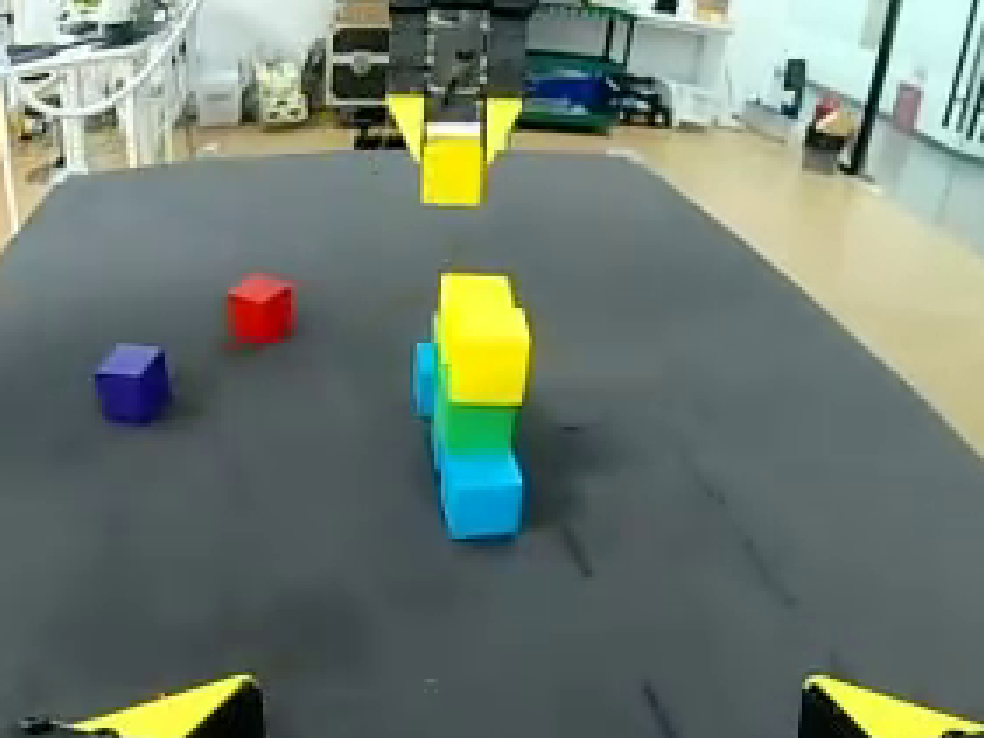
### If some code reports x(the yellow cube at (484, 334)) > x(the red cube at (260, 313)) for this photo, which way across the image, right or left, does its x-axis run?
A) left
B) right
B

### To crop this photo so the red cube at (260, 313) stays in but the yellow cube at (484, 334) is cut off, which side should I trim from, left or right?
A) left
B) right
B

